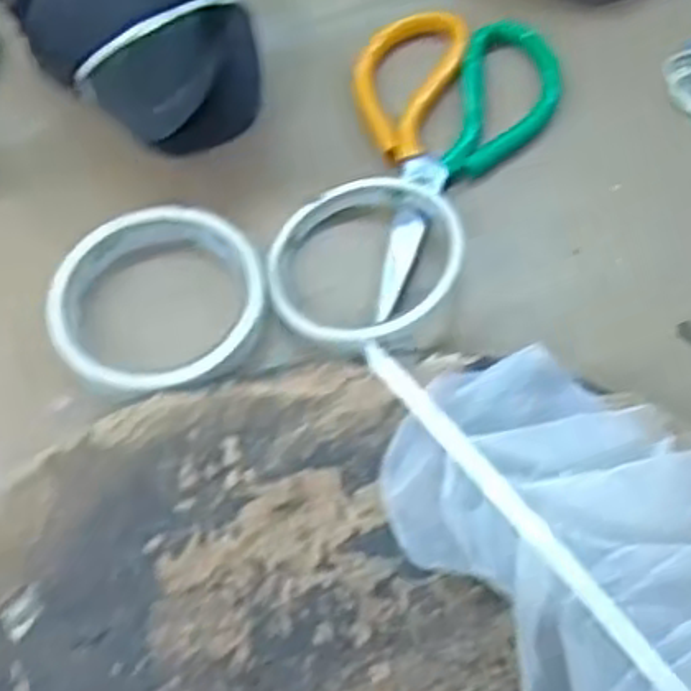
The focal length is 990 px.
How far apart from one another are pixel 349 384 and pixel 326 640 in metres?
0.103

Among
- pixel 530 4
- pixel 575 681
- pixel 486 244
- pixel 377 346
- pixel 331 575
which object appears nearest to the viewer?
pixel 575 681

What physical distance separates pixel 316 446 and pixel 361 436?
0.70 inches

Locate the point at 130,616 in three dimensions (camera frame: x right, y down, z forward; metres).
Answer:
(-0.077, 0.097, 0.368)

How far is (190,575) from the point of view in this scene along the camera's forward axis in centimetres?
37.5

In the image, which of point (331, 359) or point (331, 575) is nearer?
point (331, 575)

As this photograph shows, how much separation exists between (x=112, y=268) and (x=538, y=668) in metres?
0.251

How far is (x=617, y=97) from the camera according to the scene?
0.482 metres

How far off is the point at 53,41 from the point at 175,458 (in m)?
0.202

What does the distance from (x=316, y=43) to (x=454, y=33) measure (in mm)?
73

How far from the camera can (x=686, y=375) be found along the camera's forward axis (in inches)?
16.36

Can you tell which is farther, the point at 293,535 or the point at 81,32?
the point at 81,32

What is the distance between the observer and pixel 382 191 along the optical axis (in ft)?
1.493

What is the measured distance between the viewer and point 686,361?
0.418m

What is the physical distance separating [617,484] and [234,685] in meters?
0.154

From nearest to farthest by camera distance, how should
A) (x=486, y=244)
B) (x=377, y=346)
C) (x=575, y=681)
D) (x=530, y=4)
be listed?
(x=575, y=681) → (x=377, y=346) → (x=486, y=244) → (x=530, y=4)

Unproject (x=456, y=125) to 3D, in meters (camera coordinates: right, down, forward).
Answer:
(0.054, -0.106, 0.477)

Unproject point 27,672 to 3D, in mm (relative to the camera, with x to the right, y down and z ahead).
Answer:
(-111, 114, 361)

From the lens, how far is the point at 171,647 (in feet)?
1.189

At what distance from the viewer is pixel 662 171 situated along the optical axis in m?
0.459

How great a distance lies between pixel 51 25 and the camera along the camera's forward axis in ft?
1.503

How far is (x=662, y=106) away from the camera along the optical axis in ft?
1.563

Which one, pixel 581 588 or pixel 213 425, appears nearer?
pixel 581 588
